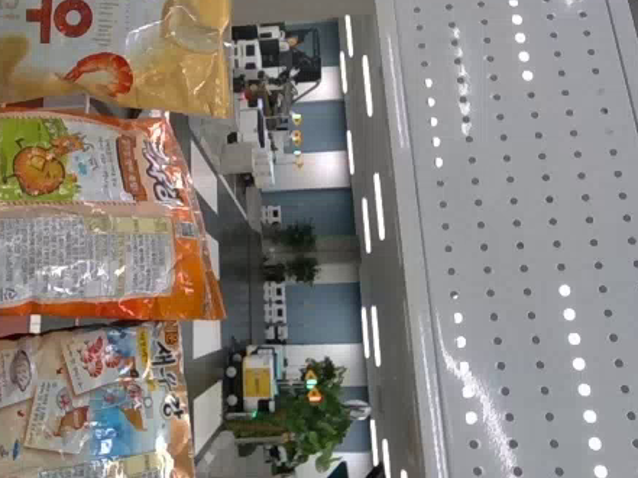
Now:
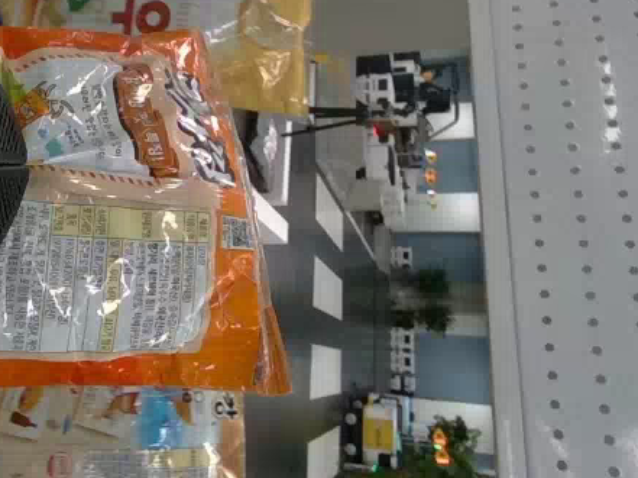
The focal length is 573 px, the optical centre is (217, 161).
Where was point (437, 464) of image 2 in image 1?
[310, 402]
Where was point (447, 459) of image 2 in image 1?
[318, 397]
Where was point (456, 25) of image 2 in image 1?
out of view
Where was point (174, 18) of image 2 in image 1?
[96, 18]
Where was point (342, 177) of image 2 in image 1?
[214, 142]
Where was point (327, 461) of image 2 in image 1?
[212, 414]
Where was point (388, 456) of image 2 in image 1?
[266, 402]
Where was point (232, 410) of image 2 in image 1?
[178, 410]
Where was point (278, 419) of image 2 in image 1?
hidden
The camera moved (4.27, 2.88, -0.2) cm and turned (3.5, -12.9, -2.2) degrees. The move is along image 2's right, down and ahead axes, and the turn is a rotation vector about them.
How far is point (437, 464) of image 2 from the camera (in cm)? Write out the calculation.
Same point in image 1: (310, 402)
Lens distortion: small
Corrected for the turn = (310, 402) rotated by (-3.5, 12.9, 2.2) degrees = (444, 468)
Parallax in x = 444 - 437 = 7 px, too small to triangulate
Depth ≈ 609.5 cm
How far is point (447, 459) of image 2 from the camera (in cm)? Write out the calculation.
Same point in image 1: (318, 397)
Lens distortion: small
Corrected for the turn = (318, 397) rotated by (-3.5, 12.9, 2.2) degrees = (453, 464)
Parallax in x = 453 - 447 = 6 px, too small to triangulate
Depth ≈ 611.9 cm
